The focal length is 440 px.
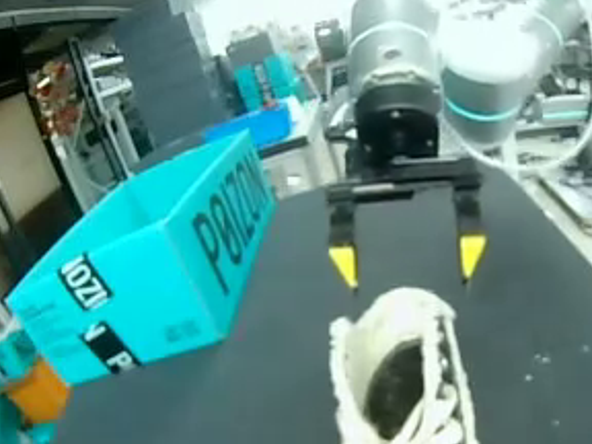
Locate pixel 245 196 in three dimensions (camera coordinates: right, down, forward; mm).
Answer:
(-78, -42, 675)

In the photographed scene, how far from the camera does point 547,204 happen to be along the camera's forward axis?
6.365ft

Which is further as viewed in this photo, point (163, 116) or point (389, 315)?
point (163, 116)

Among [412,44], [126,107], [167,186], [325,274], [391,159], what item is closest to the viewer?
[391,159]

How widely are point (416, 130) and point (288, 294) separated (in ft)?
0.863

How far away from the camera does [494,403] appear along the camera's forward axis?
275 millimetres

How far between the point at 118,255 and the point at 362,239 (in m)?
0.316

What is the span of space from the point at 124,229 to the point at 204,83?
118.7 cm

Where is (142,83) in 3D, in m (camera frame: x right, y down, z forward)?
(-0.705, -0.646, 1.811)

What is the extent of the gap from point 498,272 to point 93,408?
0.505 meters

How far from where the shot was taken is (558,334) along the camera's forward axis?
1.019ft

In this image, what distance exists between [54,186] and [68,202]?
0.215 m

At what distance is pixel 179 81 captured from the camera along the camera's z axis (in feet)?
5.890

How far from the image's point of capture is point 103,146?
3.664 metres

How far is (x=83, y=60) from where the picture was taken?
347.8cm

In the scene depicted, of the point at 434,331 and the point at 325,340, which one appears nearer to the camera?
the point at 434,331

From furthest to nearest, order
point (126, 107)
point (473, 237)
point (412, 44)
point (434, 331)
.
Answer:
point (126, 107), point (412, 44), point (473, 237), point (434, 331)

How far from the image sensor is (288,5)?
4.014 m

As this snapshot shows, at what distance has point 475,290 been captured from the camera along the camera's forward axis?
1.324 feet

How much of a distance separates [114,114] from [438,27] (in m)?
3.793

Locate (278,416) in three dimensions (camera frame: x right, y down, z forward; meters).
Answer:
(-0.020, 0.164, 0.348)

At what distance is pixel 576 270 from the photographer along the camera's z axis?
1.237 ft

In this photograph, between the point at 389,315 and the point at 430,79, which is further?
the point at 430,79
